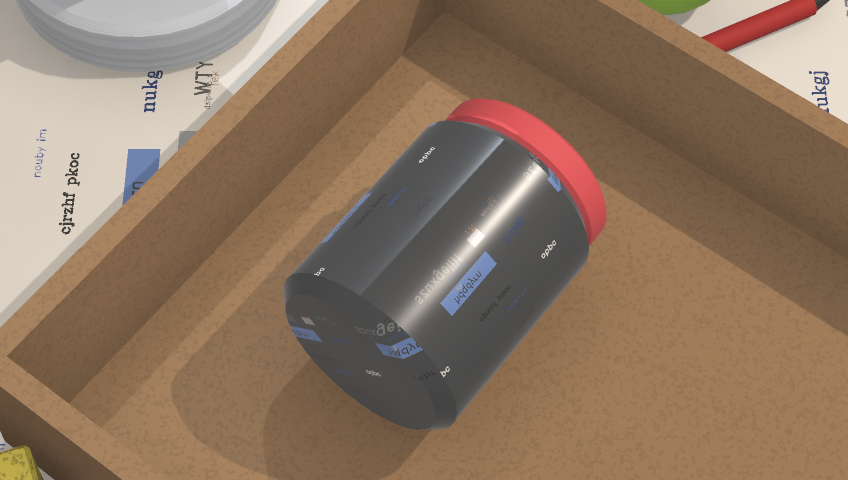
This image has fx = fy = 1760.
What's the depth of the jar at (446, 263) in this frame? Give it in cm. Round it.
67 cm
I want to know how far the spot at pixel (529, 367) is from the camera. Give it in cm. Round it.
75 cm
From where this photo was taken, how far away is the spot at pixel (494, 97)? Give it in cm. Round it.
82 cm
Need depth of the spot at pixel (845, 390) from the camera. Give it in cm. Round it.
74 cm
